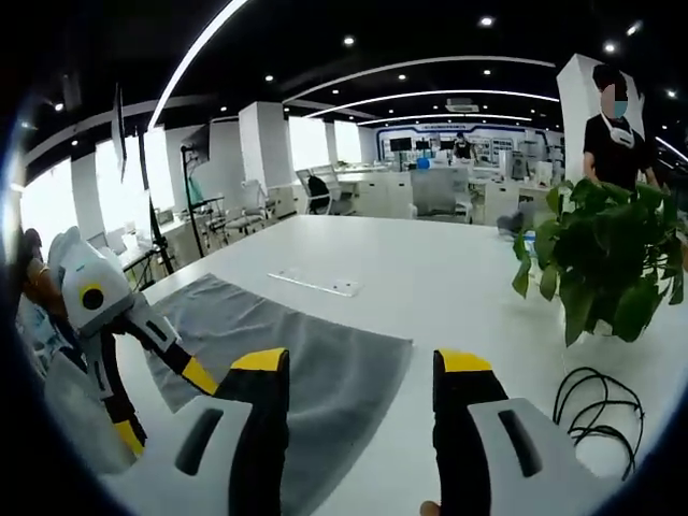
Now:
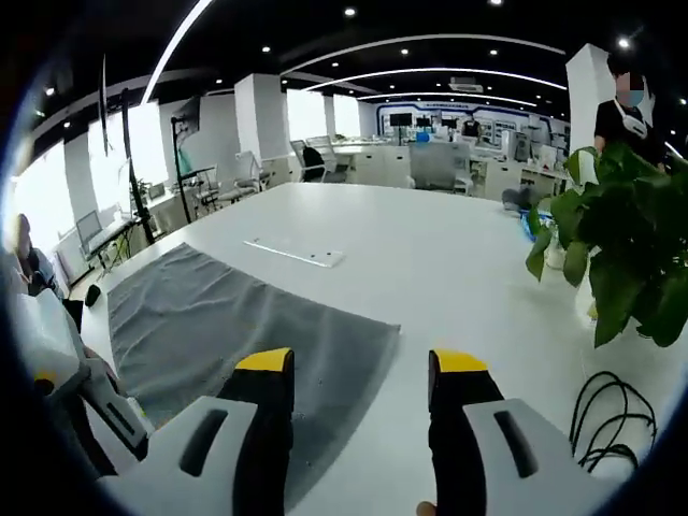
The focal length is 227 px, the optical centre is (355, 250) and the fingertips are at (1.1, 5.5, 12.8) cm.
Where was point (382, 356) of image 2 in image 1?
[398, 368]
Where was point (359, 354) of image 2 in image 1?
[378, 367]
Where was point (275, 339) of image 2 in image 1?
[313, 359]
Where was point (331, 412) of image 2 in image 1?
[352, 420]
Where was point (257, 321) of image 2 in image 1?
[295, 344]
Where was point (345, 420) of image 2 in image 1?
[364, 428]
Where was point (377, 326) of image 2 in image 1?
[393, 341]
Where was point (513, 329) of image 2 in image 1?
[503, 339]
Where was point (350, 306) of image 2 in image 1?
[371, 328]
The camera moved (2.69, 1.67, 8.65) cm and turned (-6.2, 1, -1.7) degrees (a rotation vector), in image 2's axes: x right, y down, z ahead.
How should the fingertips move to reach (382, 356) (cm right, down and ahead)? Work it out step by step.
In image 1: (398, 368)
Lens distortion: too large to triangulate
Depth: about 24.8 cm
Right of the camera: about 3.2 cm
Down from the camera: about 12.6 cm
From the fingertips = (right, down, depth) - fingertips = (3.2, 12.6, 24.8) - (1.1, 5.5, 12.8) = (2.1, 7.1, 12.0) cm
Between the fingers? no
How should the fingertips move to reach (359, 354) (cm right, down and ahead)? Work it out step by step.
In image 1: (378, 367)
Lens distortion: too large to triangulate
Depth: about 25.4 cm
Right of the camera: about 0.5 cm
Down from the camera: about 12.5 cm
From the fingertips = (right, down, depth) - fingertips = (0.5, 12.5, 25.4) - (1.1, 5.5, 12.8) = (-0.6, 7.0, 12.6) cm
Between the fingers? no
